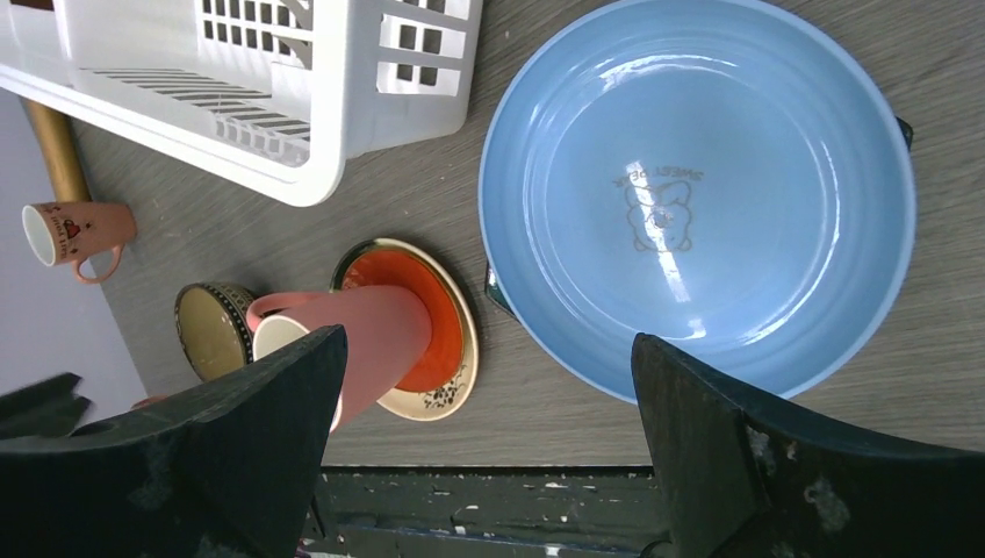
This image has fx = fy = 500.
Prompt: If the camera pans right, will the dish rack located at (x=107, y=55) drift toward the middle of the frame?
Response: no

Prompt: Would a rule saying the gripper must be to the left of the pink mug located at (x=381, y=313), in the camera's view, be satisfied?
Response: no

